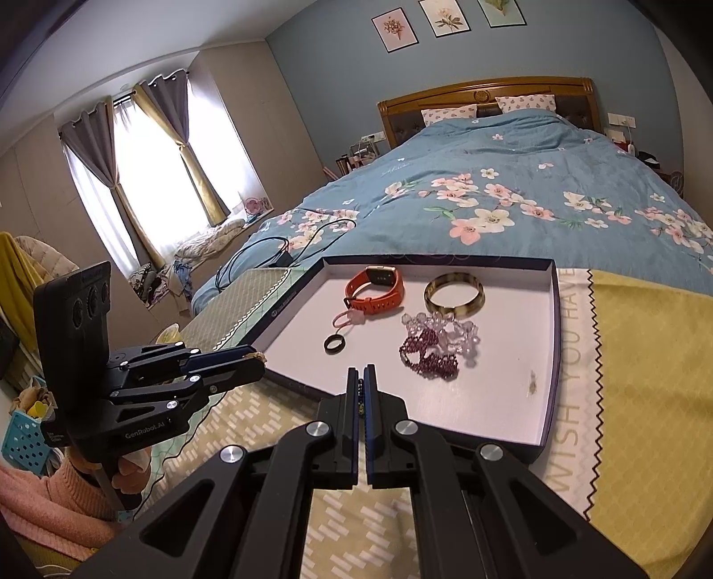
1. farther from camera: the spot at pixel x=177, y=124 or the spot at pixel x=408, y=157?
The spot at pixel x=177, y=124 is further away.
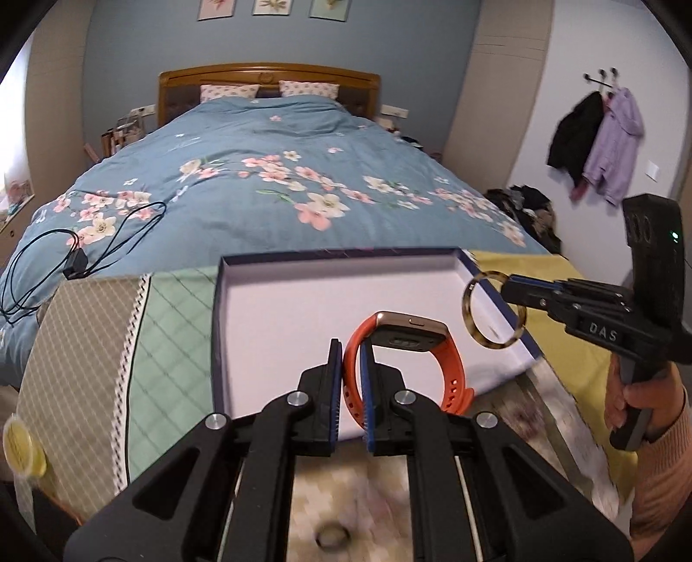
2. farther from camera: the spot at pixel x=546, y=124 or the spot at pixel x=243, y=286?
The spot at pixel x=546, y=124 is further away.
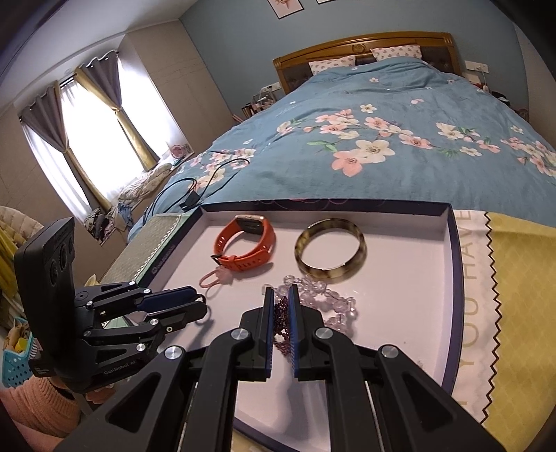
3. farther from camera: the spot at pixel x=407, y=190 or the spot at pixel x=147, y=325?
The spot at pixel x=407, y=190 is further away.
